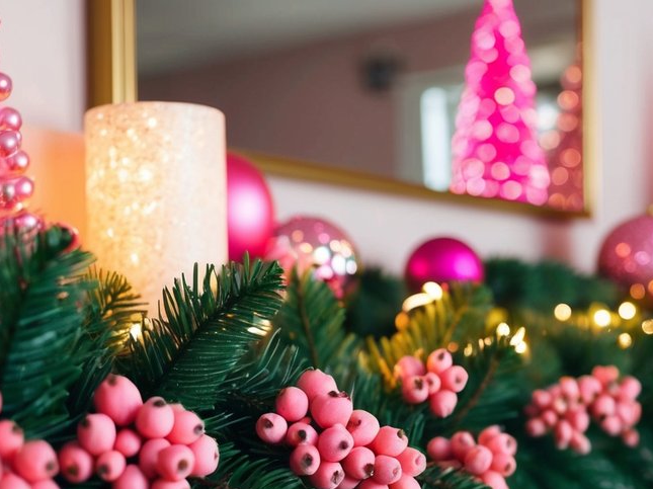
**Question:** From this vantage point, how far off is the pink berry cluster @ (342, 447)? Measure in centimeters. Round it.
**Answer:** roughly 60 cm

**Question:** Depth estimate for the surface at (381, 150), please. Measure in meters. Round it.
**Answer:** roughly 1.08 m

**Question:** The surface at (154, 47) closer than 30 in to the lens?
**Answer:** no

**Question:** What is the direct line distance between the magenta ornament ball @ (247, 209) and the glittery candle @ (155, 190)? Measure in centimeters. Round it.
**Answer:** roughly 11 cm

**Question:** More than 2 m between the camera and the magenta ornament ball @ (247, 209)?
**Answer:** no

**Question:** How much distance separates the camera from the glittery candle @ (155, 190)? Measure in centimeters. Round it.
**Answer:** roughly 73 cm

